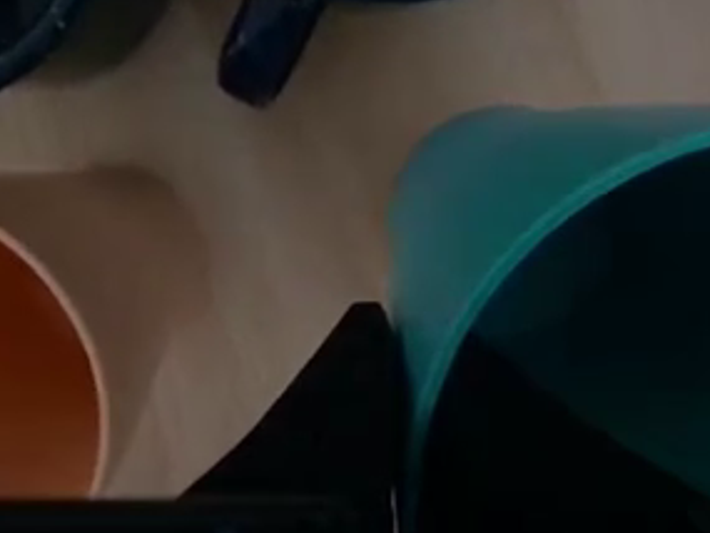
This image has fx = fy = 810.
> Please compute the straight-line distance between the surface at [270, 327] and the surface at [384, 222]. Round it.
Around 5 cm
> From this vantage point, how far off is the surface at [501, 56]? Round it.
Around 25 cm
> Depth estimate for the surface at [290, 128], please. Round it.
Around 25 cm
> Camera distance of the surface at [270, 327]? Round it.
Around 27 cm
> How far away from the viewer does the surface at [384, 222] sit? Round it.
Around 26 cm
